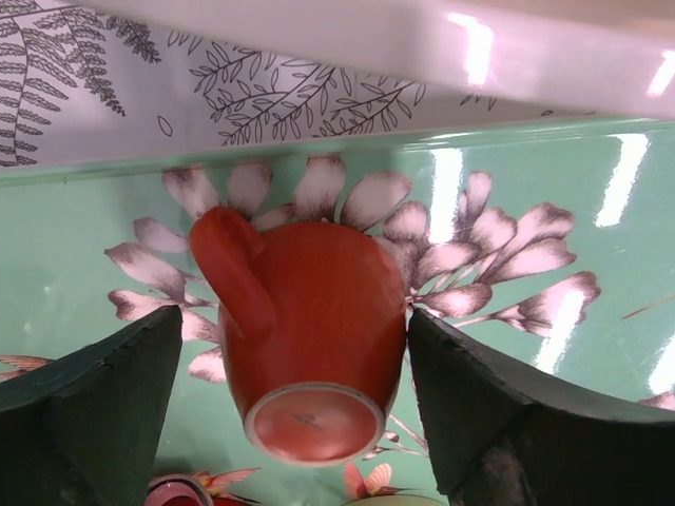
Operator: depth of the red glazed ceramic mug at pixel (x=304, y=278)
Answer in a sentence.
Robot: The z-distance from the camera to the red glazed ceramic mug at pixel (x=304, y=278) is 128mm.
Operator: gripper aperture needed for the red glazed ceramic mug at pixel (x=304, y=278)? Answer in a sentence.
Robot: The red glazed ceramic mug at pixel (x=304, y=278) is approximately 58mm in width.
